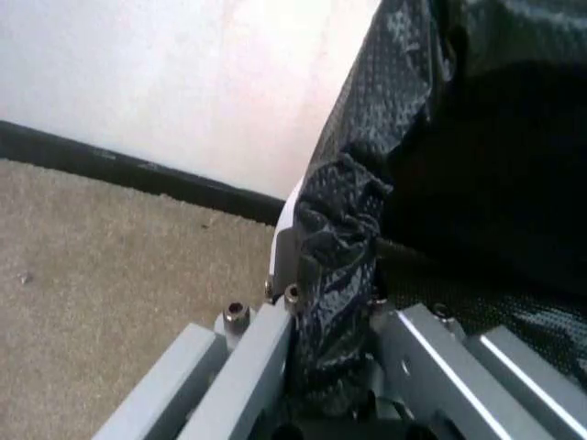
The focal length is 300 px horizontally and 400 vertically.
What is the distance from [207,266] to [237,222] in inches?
3.26

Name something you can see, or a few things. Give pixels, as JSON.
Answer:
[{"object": "garbage bag", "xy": [345, 276]}]

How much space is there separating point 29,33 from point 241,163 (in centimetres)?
27.9

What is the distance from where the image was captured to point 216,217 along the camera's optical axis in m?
0.522

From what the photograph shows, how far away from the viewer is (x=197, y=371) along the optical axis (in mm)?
73

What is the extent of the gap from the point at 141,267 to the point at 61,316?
10.6 centimetres

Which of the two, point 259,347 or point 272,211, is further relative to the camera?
point 272,211

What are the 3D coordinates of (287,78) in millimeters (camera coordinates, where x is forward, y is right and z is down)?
(374, -4, -134)

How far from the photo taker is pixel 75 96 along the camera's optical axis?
403 mm

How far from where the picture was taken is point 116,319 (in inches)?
15.92

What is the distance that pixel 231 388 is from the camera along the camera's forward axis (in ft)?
0.214

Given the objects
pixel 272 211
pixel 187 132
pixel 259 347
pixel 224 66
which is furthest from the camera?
pixel 272 211

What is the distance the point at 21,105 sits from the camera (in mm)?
416

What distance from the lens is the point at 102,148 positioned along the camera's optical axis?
459 mm

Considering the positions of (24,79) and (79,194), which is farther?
(79,194)

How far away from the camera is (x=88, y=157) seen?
18.17 inches

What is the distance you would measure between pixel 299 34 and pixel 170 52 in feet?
0.519

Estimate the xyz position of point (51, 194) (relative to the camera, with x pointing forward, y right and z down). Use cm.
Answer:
(45.5, -37.1, -2.8)
